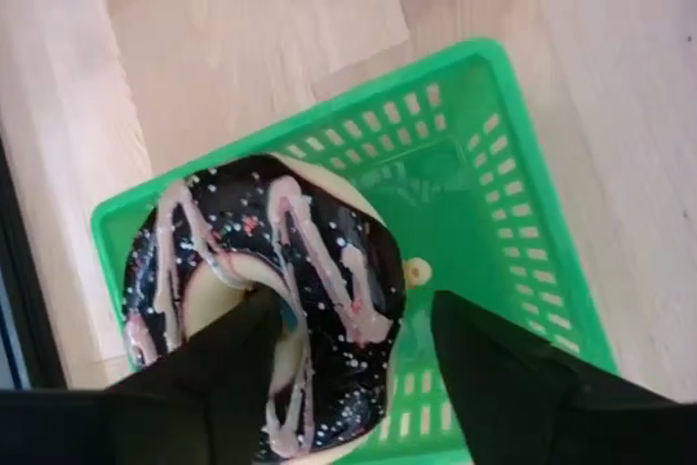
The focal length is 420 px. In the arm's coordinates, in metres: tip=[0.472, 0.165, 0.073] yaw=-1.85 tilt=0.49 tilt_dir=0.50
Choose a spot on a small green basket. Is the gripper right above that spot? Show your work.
Small green basket: at (505, 194)
Where the gripper would land: (353, 309)
Error right in the picture ≈ 0.039 m
Error up in the picture ≈ 0.033 m
Picture right, in the arm's axes = (cos(yaw), sin(yaw)) = (cos(-1.85), sin(-1.85)) = (-0.276, -0.961)
Picture up, in the arm's axes = (-sin(yaw), cos(yaw)) = (0.961, -0.276)
Move = error right · picture right + error up · picture up = 0.039 · (-0.276, -0.961) + 0.033 · (0.961, -0.276) = (0.021, -0.047) m
Target = tip + move = (0.472, 0.165) + (0.021, -0.047) = (0.493, 0.118) m
Length of the move = √(0.021² + (-0.047)²) = 0.051 m
Lined up (within 0.02 m)? 0.051 ≥ 0.02, so no
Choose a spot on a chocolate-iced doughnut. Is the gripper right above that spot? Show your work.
Chocolate-iced doughnut: at (284, 246)
Where the gripper would land: (353, 309)
Error right in the picture ≈ -0.009 m
Error up in the picture ≈ 0.018 m
Picture right, in the arm's axes = (cos(yaw), sin(yaw)) = (cos(-1.85), sin(-1.85)) = (-0.276, -0.961)
Picture up, in the arm's axes = (-sin(yaw), cos(yaw)) = (0.961, -0.276)
Move = error right · picture right + error up · picture up = -0.009 · (-0.276, -0.961) + 0.018 · (0.961, -0.276) = (0.020, 0.004) m
Target = tip + move = (0.472, 0.165) + (0.020, 0.004) = (0.492, 0.169) m
Length of the move = √(0.020² + 0.004²) = 0.02040 m
Lined up (within 0.02 m)? 0.02040 ≥ 0.02, so no
